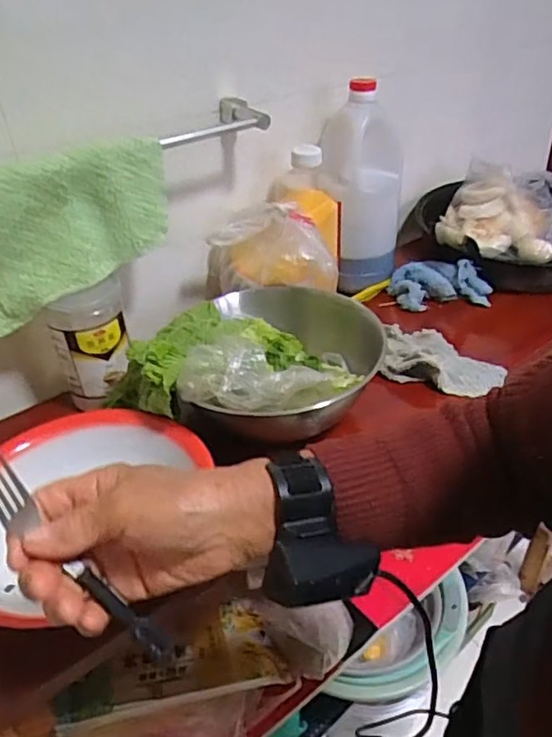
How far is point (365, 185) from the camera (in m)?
0.784
